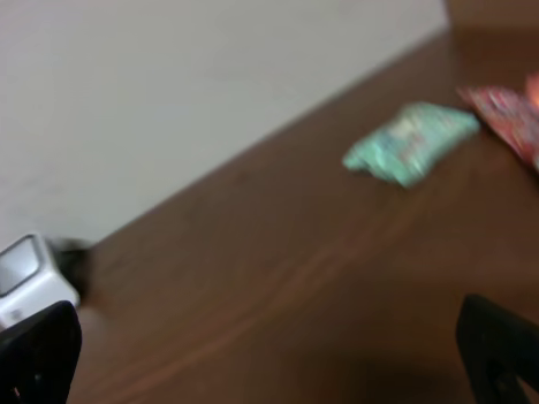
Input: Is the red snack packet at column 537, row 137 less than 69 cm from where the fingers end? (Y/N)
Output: Y.
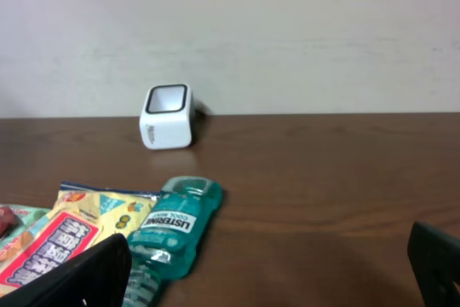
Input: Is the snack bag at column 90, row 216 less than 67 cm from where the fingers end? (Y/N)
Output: Y.
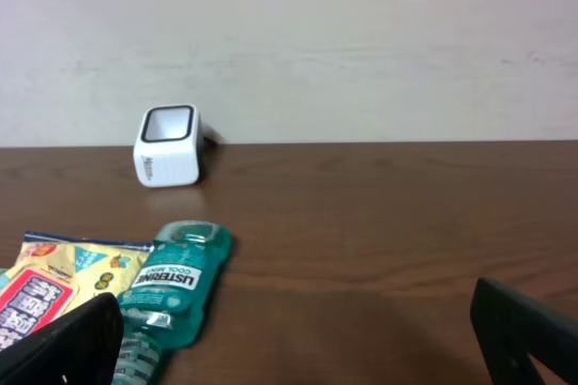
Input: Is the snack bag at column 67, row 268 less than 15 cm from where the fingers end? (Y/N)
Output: N.
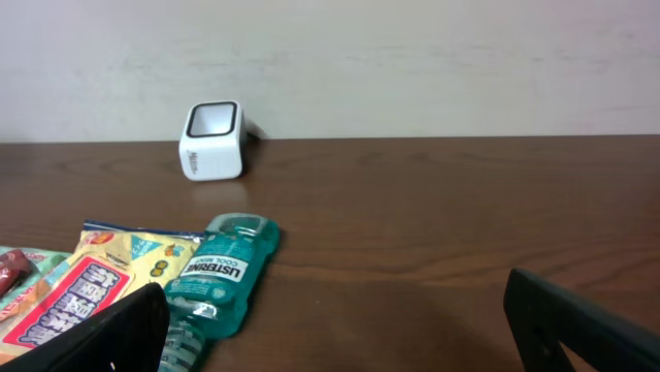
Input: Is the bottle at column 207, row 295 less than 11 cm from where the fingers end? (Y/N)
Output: N.
